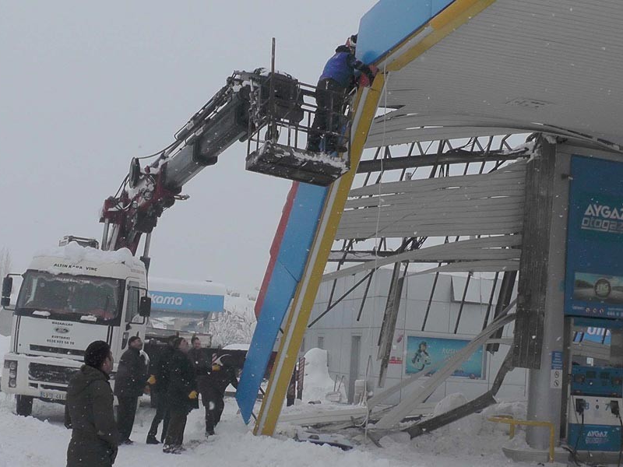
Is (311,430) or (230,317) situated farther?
(230,317)

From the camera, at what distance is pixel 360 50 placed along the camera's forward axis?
1086 centimetres

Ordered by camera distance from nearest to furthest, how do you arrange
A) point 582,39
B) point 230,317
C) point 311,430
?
point 582,39
point 311,430
point 230,317

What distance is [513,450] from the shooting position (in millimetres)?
12511

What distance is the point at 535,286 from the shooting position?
1281cm

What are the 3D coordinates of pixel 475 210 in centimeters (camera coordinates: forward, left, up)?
(1416, -293, 41)

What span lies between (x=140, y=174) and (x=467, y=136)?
683 cm

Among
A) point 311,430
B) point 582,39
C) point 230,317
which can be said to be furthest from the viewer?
point 230,317

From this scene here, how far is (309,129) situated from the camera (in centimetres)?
928

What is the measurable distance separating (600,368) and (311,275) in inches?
216

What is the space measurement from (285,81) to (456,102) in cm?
315

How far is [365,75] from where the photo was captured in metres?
10.2

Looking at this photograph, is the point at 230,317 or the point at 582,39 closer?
the point at 582,39

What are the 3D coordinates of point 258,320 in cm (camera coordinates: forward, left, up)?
(1347, 90, -148)

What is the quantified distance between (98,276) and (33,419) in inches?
116

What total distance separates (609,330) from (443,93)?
18.6 ft

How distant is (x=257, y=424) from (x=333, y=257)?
6.31 m

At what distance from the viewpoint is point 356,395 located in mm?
24192

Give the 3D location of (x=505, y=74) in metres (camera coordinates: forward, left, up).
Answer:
(10.02, -2.46, 2.02)

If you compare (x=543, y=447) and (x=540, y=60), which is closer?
(x=540, y=60)

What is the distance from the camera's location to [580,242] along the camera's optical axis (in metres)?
13.2

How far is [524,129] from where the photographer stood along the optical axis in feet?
43.3

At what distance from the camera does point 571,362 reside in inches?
521
